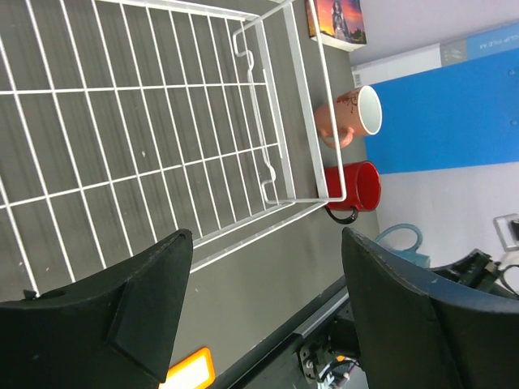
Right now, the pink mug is 414 mm from the gripper tips.
